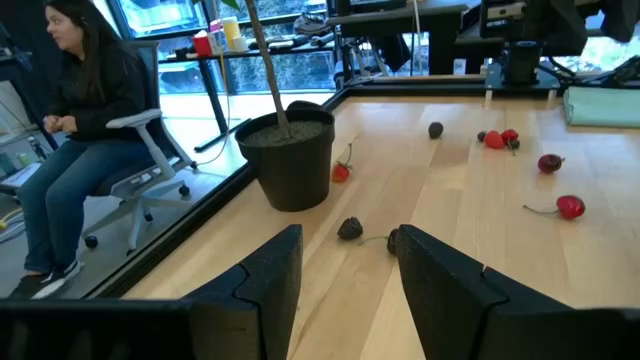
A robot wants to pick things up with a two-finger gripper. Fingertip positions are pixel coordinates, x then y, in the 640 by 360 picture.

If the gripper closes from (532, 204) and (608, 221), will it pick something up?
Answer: Yes

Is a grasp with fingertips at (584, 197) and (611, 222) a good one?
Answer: No

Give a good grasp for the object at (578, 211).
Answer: [[542, 205], [596, 218]]

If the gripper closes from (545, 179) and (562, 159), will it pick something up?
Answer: Yes

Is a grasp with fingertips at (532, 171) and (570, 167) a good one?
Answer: Yes

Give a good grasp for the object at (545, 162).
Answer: [[528, 157], [569, 180]]

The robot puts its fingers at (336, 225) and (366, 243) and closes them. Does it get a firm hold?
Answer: Yes

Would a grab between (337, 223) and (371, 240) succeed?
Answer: Yes

